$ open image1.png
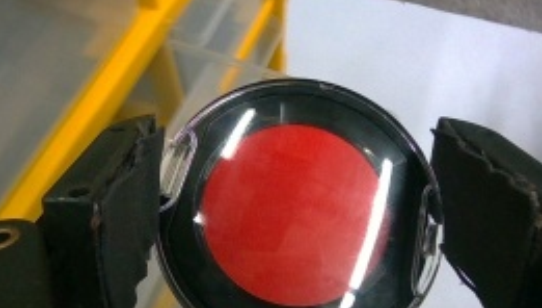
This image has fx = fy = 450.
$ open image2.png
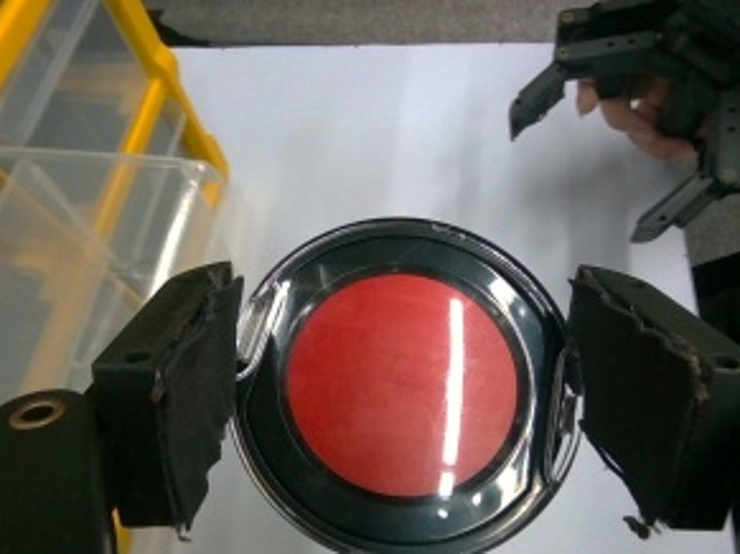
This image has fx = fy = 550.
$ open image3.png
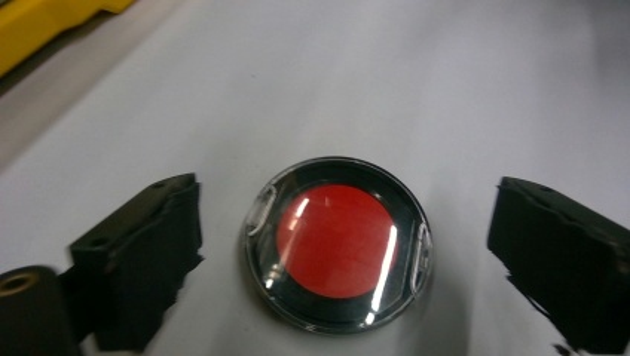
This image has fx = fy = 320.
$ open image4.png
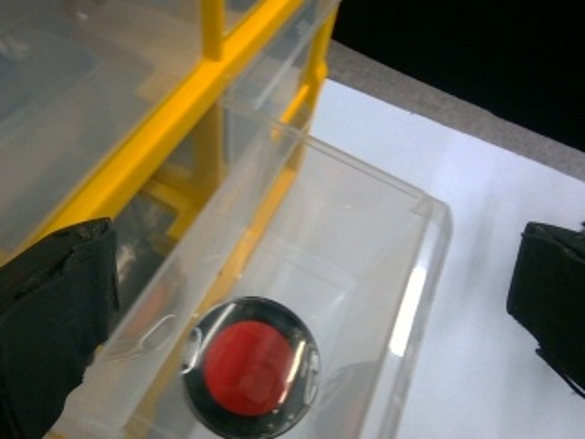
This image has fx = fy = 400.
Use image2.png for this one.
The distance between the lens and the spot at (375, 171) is 43 cm.
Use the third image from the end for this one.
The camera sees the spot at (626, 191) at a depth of 40 cm.
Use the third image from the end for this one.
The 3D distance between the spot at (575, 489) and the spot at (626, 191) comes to 21 cm.
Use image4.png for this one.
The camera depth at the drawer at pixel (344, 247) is 19 cm.
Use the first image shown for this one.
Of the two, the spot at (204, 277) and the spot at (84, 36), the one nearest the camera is the spot at (204, 277).
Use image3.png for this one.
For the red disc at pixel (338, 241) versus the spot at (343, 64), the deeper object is the spot at (343, 64).
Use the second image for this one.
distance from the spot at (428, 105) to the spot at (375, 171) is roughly 8 cm
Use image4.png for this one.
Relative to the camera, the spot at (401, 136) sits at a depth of 44 cm.
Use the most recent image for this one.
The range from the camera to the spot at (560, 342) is 8 cm.
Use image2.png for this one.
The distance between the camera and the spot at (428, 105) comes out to 46 cm.
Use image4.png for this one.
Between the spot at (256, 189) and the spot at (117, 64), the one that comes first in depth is the spot at (117, 64).
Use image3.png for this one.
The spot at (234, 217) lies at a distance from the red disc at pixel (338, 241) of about 4 cm.
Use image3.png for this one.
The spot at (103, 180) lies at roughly 12 cm from the camera.
